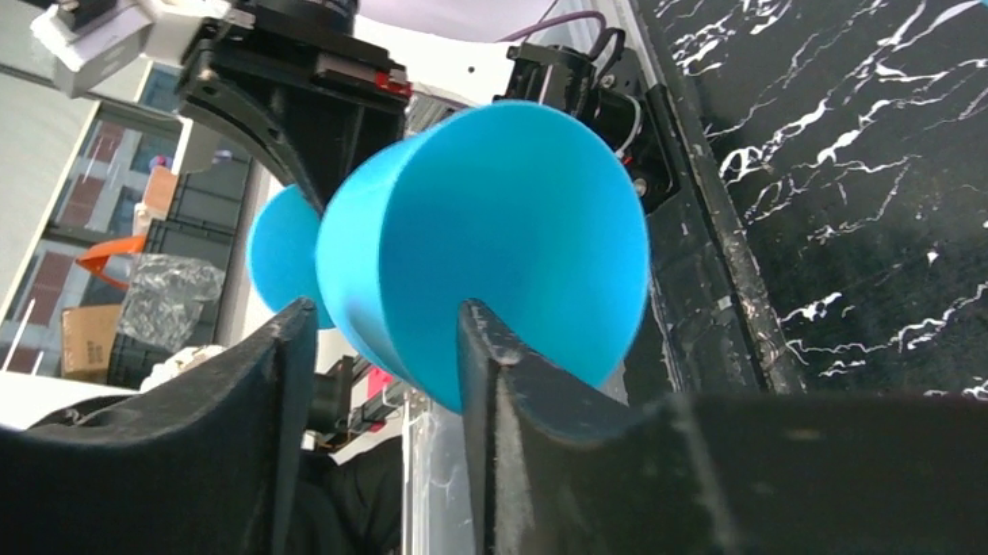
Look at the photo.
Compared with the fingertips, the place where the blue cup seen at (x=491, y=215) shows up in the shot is higher.
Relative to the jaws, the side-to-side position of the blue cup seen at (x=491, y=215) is 29 millimetres right.
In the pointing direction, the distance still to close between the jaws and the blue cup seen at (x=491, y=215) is 22 millimetres.
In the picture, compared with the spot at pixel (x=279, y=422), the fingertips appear higher.
